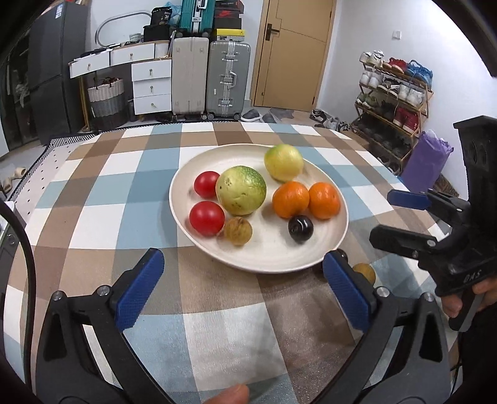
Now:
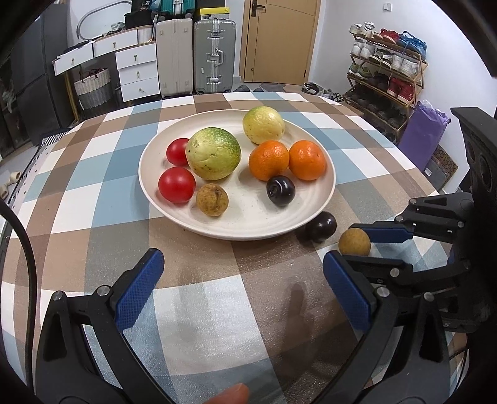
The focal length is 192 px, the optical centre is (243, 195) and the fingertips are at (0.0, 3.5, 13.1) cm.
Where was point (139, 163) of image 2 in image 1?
[169, 191]
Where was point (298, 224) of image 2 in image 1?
[315, 261]
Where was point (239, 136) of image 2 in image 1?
[261, 171]
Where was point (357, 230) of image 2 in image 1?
[365, 266]
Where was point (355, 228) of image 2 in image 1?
[364, 264]
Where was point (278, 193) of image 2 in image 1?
[299, 231]
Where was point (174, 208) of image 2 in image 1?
[203, 239]
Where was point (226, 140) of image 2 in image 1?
[256, 180]
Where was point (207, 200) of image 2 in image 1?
[234, 233]
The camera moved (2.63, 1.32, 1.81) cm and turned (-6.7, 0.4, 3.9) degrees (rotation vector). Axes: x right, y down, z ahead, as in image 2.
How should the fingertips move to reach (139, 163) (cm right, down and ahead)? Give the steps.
Same point in image 1: (169, 191)
Lens distortion: too large to triangulate
Depth by eye ≈ 17.7 cm
Right of the camera ≈ -10.8 cm
Down from the camera ≈ -3.3 cm
Offset = (right, down, depth) - fingertips = (-10.8, -3.3, 17.7) - (0.0, 3.5, 13.1) = (-10.8, -6.8, 4.6) cm
Would the fingertips close on that exact spot? no
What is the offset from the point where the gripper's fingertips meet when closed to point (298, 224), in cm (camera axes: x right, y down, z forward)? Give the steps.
Same point in image 1: (315, 261)
Lens distortion: too large to triangulate
Depth by eye ≈ 14.3 cm
Right of the camera ≈ 4.3 cm
Down from the camera ≈ 2.3 cm
Offset = (right, down, depth) - fingertips = (4.3, 2.3, 14.3) - (0.0, 3.5, 13.1) = (4.3, -1.2, 1.2) cm
Would the fingertips close on that exact spot? maybe
